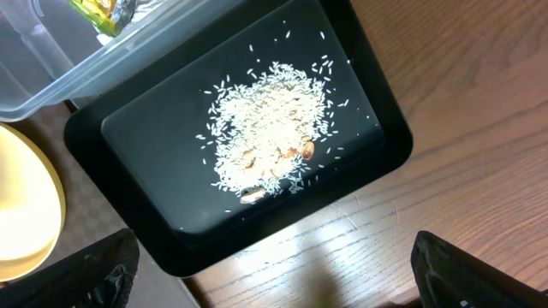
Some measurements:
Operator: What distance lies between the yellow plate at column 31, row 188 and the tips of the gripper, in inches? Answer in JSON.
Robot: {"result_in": 12.7}
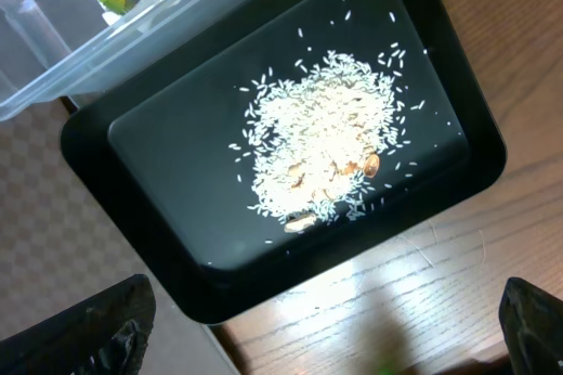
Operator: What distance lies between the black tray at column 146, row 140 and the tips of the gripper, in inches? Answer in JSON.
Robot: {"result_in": 9.4}
